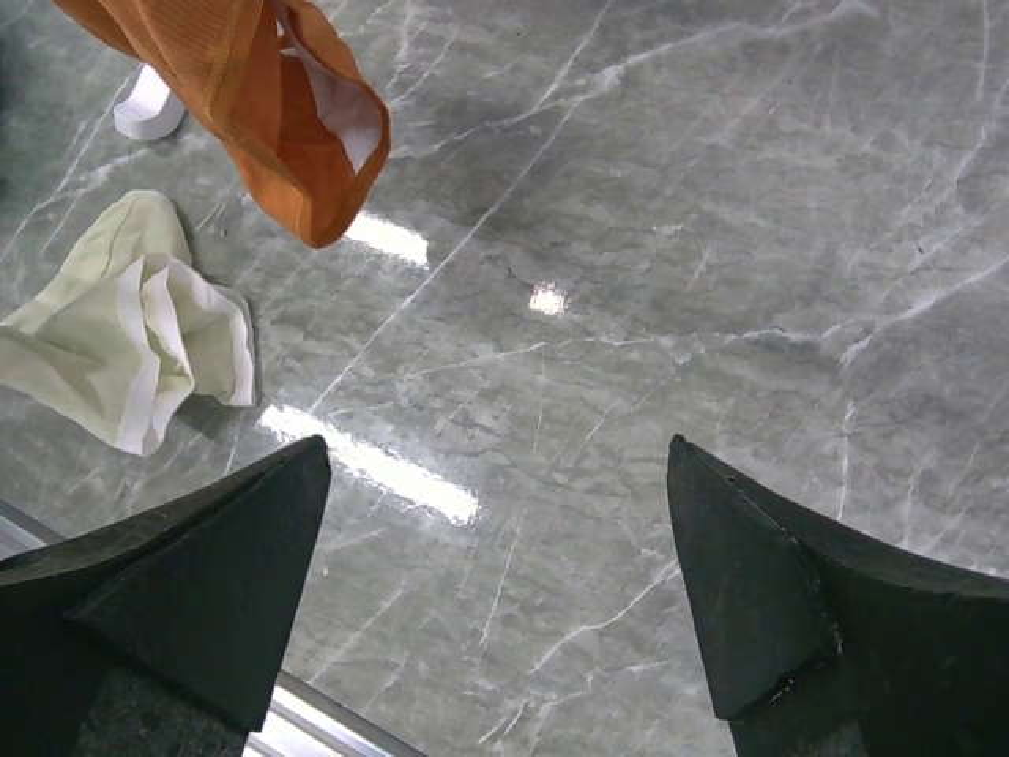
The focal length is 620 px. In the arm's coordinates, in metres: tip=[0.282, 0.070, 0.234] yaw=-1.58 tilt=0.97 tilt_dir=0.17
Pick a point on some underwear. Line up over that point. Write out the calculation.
Underwear: pixel (119, 324)
Going straight down, the gripper lands at: (605, 431)
Offset right in the image ~ -0.299 m
Offset up in the image ~ 0.066 m
Image right, in the arm's axes = (cos(yaw), sin(yaw)) = (cos(-1.58), sin(-1.58)) = (-0.009, -1.000)
Image up, in the arm's axes = (-sin(yaw), cos(yaw)) = (1.000, -0.009)
Move = offset right * image right + offset up * image up = -0.299 * (-0.009, -1.000) + 0.066 * (1.000, -0.009) = (0.069, 0.298) m
Target = tip + move = (0.282, 0.070) + (0.069, 0.298) = (0.351, 0.368) m
Length of the move = sqrt(0.069**2 + 0.298**2) = 0.306 m
Lined up before moving (within 0.02 m)? 0.306 >= 0.02, so no
